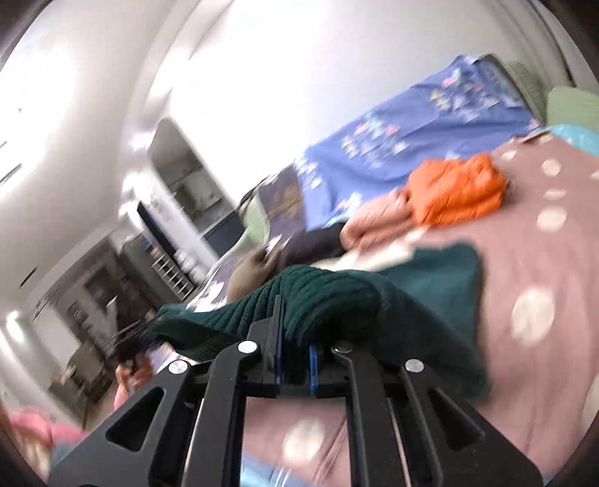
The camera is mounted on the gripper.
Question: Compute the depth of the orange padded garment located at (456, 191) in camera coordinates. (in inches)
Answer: 14.8in

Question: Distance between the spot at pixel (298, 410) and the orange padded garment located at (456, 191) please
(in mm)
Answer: 486mm

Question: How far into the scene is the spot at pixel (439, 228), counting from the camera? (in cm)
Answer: 43.1cm

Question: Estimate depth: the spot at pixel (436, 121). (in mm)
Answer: 855mm

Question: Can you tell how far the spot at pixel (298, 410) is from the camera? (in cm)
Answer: 27.0cm

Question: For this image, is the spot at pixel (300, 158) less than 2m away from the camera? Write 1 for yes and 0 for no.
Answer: 1

